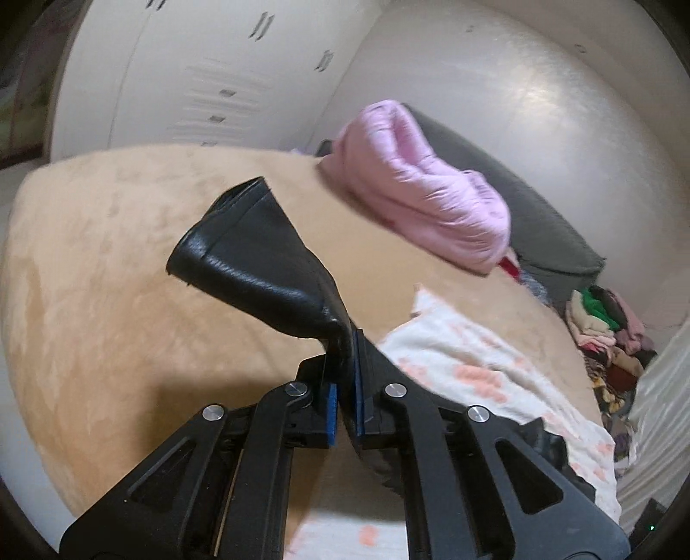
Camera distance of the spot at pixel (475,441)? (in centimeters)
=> About 5.6 cm.
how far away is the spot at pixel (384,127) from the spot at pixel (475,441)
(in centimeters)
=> About 88.7 cm.
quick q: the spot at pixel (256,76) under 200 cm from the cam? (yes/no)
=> Yes.
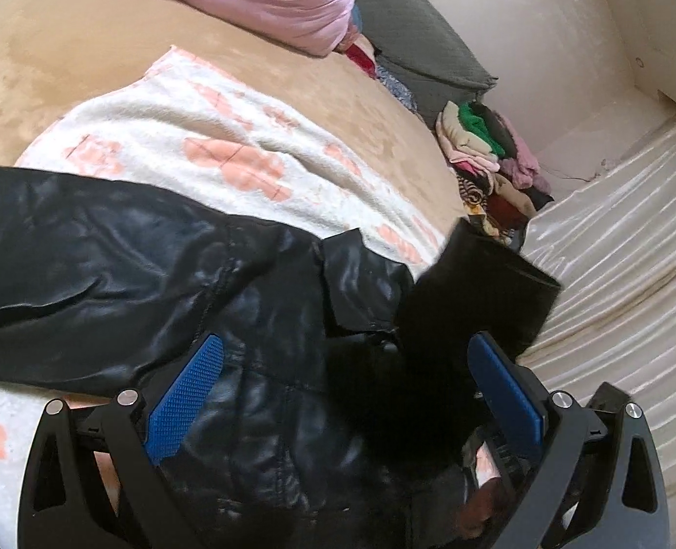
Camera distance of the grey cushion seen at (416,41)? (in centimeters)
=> About 136.9 cm.
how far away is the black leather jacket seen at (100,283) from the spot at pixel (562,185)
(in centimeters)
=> About 247.1 cm.
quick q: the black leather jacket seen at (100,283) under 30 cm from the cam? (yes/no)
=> Yes.
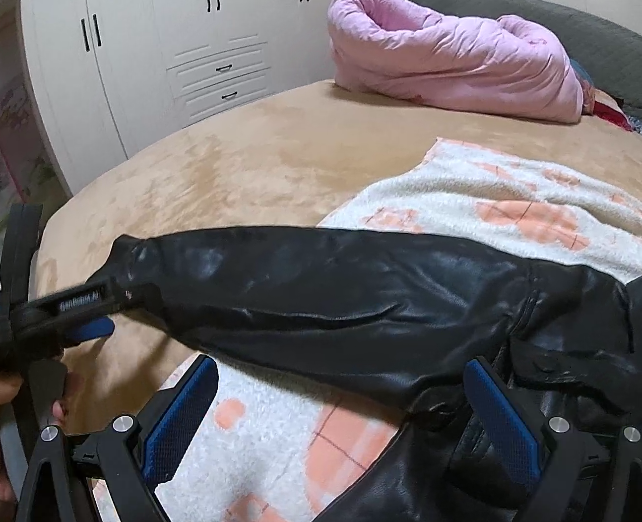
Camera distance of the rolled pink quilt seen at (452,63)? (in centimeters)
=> About 60.9 cm.
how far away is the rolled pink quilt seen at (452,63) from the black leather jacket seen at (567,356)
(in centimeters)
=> About 75.7 cm.
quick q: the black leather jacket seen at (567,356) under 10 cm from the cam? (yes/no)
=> No.
